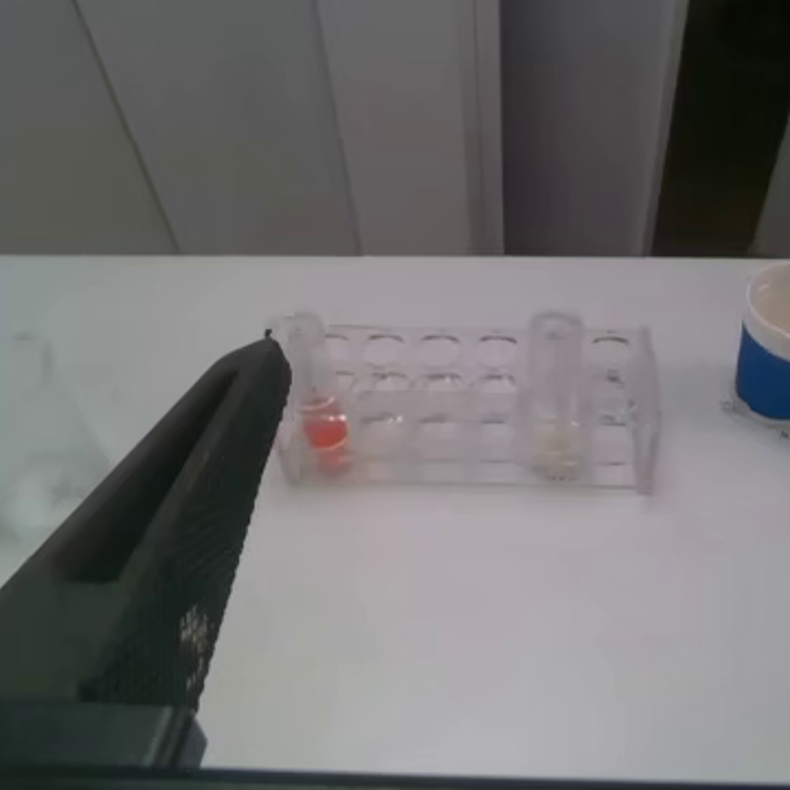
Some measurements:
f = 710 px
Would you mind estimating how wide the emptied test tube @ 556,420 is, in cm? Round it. 4 cm
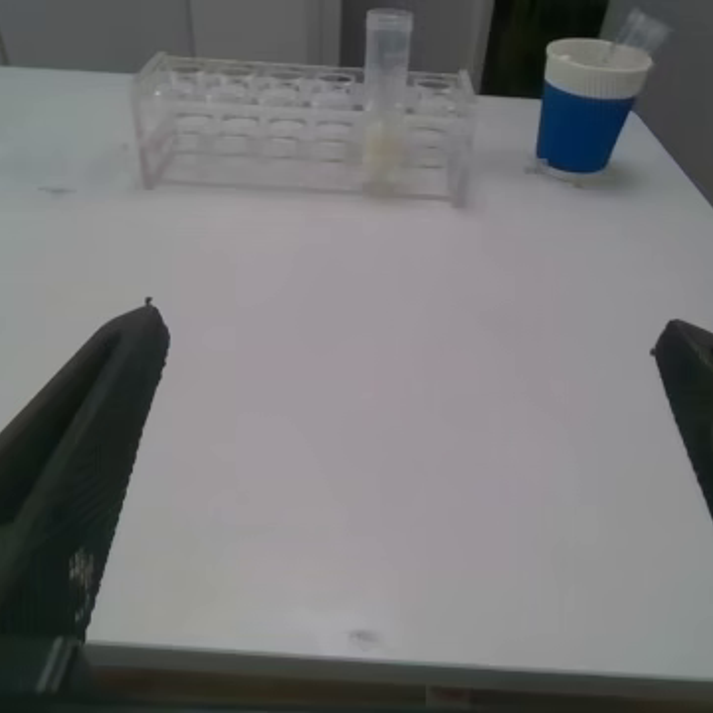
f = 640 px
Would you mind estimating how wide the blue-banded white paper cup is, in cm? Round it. 6 cm
